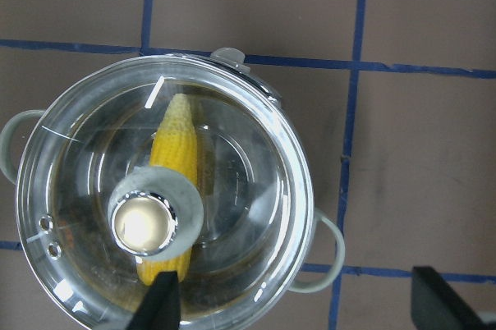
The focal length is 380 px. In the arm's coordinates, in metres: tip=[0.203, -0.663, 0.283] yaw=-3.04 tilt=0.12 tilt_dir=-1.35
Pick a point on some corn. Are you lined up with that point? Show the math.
Corn: pixel (174, 148)
Where the gripper would land: (282, 206)
Gap right in the image ≈ -0.097 m
Gap up in the image ≈ 0.053 m
Image right, in the arm's axes = (cos(yaw), sin(yaw)) = (cos(-3.04), sin(-3.04)) = (-0.995, -0.101)
Image up, in the arm's axes = (-sin(yaw), cos(yaw)) = (0.101, -0.995)
Move = gap right * image right + gap up * image up = -0.097 * (-0.995, -0.101) + 0.053 * (0.101, -0.995) = (0.102, -0.043) m
New position = tip + move = (0.203, -0.663) + (0.102, -0.043) = (0.305, -0.706) m
Distance to move = sqrt(0.102^2 + (-0.043)^2) = 0.111 m
Lined up (within 0.02 m)? 0.111 >= 0.02, so no
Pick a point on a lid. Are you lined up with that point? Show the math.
Lid: pixel (84, 191)
Where the gripper would land: (282, 206)
Gap right in the image ≈ -0.188 m
Gap up in the image ≈ 0.014 m
Image right, in the arm's axes = (cos(yaw), sin(yaw)) = (cos(-3.04), sin(-3.04)) = (-0.995, -0.101)
Image up, in the arm's axes = (-sin(yaw), cos(yaw)) = (0.101, -0.995)
Move = gap right * image right + gap up * image up = -0.188 * (-0.995, -0.101) + 0.014 * (0.101, -0.995) = (0.188, 0.005) m
New position = tip + move = (0.203, -0.663) + (0.188, 0.005) = (0.391, -0.658) m
Distance to move = sqrt(0.188^2 + 0.005^2) = 0.188 m
Lined up (within 0.02 m)? 0.188 >= 0.02, so no
